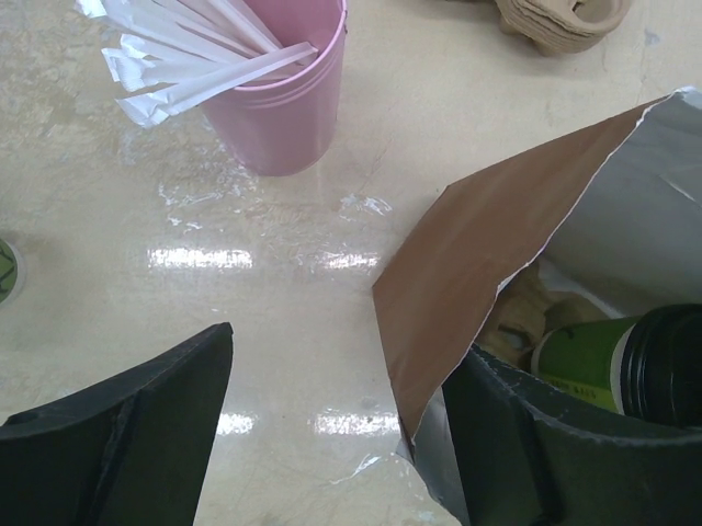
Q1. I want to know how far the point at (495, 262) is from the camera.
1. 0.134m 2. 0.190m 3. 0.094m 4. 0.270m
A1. 1. 0.134m

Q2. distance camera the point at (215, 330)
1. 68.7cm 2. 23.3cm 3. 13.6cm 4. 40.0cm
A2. 3. 13.6cm

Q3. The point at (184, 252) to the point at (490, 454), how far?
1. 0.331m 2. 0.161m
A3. 1. 0.331m

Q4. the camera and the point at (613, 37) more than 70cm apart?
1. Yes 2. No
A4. 2. No

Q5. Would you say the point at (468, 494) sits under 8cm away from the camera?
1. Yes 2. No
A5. 2. No

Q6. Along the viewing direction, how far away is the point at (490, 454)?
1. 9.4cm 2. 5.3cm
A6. 1. 9.4cm

